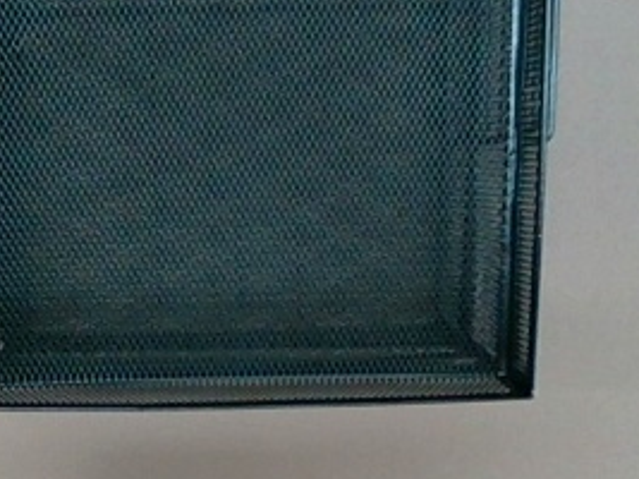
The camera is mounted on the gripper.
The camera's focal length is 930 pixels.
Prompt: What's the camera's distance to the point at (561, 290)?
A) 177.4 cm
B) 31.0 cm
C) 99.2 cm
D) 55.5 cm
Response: D) 55.5 cm

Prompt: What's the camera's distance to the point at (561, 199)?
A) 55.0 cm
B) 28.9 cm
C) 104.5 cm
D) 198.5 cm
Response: A) 55.0 cm

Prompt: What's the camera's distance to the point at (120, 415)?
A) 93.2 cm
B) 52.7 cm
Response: B) 52.7 cm

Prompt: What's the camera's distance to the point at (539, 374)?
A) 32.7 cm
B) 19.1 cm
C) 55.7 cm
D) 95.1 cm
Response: C) 55.7 cm

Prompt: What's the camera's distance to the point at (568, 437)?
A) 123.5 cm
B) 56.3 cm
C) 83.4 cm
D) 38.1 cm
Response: B) 56.3 cm

